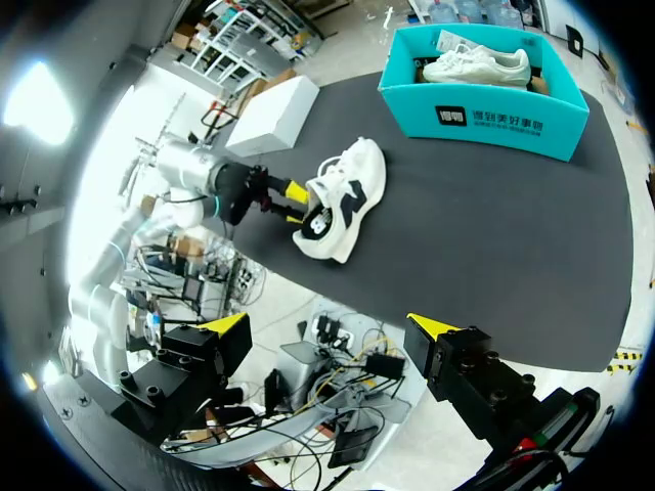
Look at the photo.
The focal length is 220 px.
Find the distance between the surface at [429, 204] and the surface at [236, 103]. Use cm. 483.2 cm
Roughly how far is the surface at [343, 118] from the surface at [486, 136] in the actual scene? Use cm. 41.4 cm
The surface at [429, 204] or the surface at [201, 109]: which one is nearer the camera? The surface at [429, 204]
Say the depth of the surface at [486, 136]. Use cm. 30.7 cm
